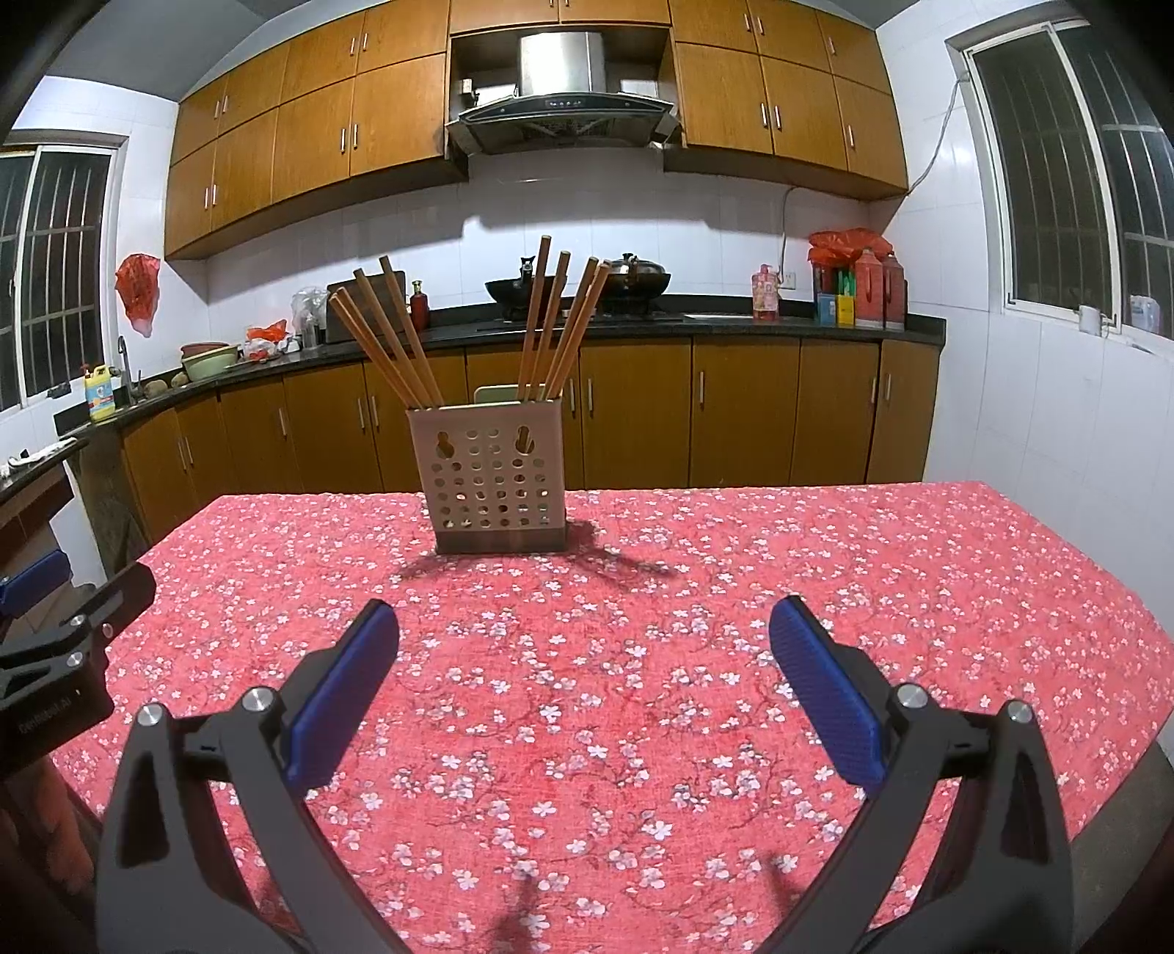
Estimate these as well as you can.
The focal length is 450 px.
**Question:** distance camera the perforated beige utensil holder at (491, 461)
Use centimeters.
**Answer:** Roughly 38.3 cm from the viewpoint.

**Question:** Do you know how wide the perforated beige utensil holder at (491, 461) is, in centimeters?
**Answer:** roughly 12.9 cm

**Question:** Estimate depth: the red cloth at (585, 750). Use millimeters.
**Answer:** Depth: 217 mm.

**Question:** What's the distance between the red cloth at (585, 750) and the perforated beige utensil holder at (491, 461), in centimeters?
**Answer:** They're about 24.7 cm apart.

